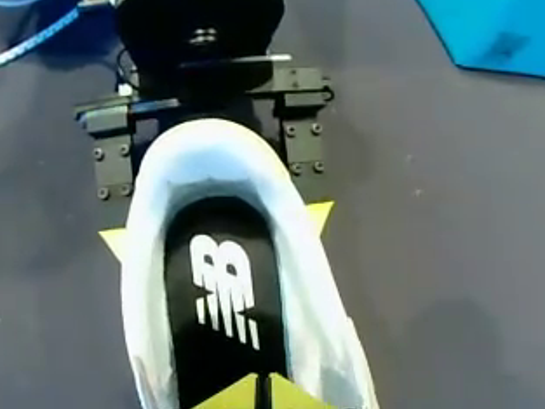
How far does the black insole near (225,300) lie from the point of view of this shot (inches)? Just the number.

6.3

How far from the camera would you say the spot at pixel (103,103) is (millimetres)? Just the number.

171

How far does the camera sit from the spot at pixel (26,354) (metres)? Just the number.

0.187

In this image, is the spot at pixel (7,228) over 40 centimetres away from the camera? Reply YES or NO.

NO

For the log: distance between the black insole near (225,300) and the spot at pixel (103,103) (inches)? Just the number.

4.6

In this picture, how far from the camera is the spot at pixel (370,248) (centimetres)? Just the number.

23.5

